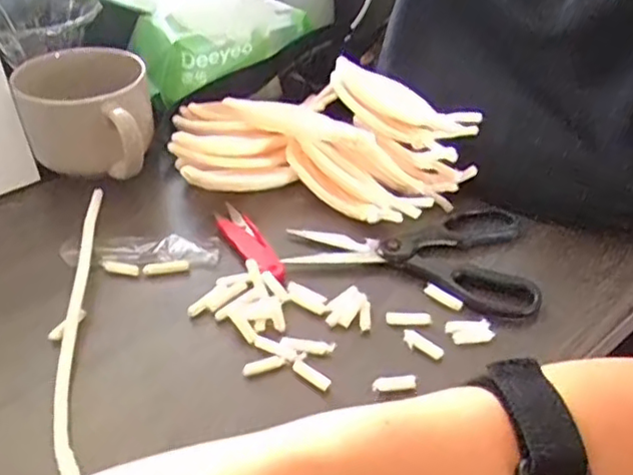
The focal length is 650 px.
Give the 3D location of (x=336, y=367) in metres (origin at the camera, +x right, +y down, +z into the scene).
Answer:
(0.012, 0.081, 0.405)

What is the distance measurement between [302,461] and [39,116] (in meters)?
0.444

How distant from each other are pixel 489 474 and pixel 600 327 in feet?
0.925

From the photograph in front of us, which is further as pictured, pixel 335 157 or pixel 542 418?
pixel 335 157

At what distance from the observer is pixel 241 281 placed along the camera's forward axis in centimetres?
46.1

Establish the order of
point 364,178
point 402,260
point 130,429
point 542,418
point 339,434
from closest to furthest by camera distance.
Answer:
point 339,434
point 542,418
point 130,429
point 402,260
point 364,178

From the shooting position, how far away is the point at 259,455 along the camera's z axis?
18.9 cm

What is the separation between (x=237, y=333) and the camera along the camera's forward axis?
0.428m

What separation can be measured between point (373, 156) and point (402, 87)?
69 millimetres

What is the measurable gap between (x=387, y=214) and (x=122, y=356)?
0.222 m

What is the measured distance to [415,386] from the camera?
39.4 centimetres

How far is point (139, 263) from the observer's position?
481 mm

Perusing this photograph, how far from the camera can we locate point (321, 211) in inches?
20.94

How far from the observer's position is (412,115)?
1.821ft

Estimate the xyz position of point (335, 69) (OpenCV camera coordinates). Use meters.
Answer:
(0.017, -0.152, 0.586)

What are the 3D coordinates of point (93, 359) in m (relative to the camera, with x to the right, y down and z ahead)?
(-0.141, 0.077, 0.410)

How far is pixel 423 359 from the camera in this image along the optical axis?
416 mm

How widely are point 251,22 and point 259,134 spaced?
0.141 metres

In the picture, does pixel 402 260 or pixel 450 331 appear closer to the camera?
pixel 450 331

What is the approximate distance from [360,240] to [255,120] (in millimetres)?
158

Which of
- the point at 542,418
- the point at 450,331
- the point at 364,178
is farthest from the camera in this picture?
the point at 364,178

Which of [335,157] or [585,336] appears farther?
[335,157]

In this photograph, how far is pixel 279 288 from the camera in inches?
17.94
